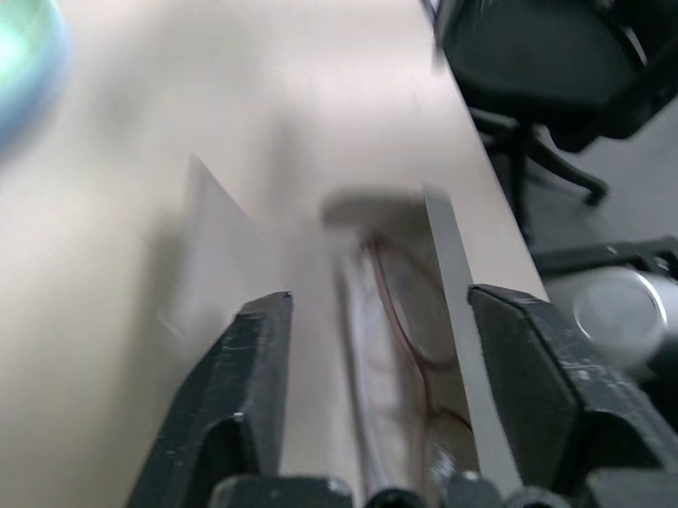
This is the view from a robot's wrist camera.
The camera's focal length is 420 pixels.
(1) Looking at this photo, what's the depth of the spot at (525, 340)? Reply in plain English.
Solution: Seen from the camera, the spot at (525, 340) lies at a depth of 76mm.
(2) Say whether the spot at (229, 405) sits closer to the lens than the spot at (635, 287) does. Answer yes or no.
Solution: Yes
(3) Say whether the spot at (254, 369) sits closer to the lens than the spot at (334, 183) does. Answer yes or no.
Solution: Yes
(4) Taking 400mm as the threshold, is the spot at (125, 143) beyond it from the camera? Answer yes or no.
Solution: No
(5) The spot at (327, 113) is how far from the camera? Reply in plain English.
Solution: From the lens, the spot at (327, 113) is about 235mm away.
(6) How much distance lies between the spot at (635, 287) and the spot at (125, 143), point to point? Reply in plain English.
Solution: The vector from the spot at (635, 287) to the spot at (125, 143) has a length of 348mm.
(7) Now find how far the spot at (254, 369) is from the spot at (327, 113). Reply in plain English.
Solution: The spot at (327, 113) and the spot at (254, 369) sit about 195mm from each other.
